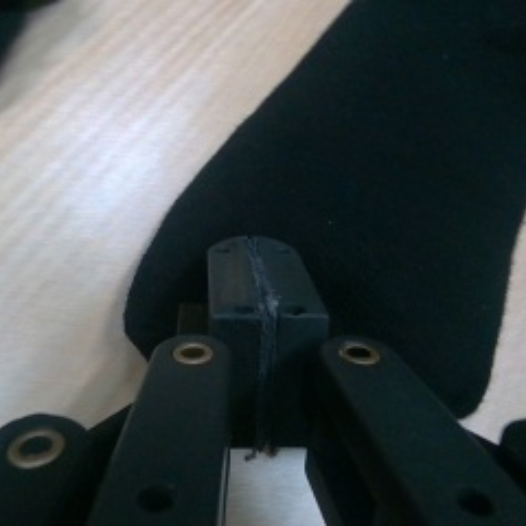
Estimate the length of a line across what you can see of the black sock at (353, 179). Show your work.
Physical size ≈ 8.3 cm
Opposite edges: (239, 128), (511, 250)
Apparent size = √((511 − 239)² + (250 − 128)²) = 298 px
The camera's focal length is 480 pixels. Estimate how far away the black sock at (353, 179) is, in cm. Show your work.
Depth = focal length × physical size / apparent size = 480 × 8.3 / 298 = 13.4 cm
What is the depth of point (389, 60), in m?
0.152
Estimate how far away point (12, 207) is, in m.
0.116
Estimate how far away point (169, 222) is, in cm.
11.7
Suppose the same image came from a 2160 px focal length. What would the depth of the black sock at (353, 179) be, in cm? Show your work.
Depth = focal length × physical size / apparent size = 2160 × 8.3 / 298 = 60.2 cm
